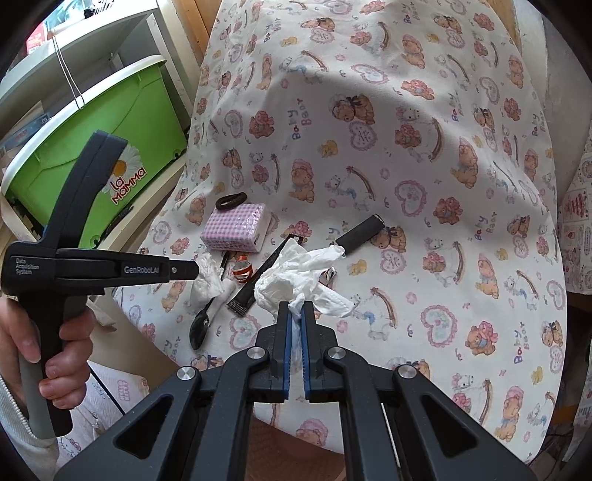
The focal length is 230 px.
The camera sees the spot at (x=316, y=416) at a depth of 0.133 metres.
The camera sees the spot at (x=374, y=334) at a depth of 0.164 metres.
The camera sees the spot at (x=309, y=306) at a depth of 0.113 metres.
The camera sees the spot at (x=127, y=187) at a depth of 0.376 metres.
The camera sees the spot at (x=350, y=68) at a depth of 0.150 metres.
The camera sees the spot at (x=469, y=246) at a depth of 0.174 metres.
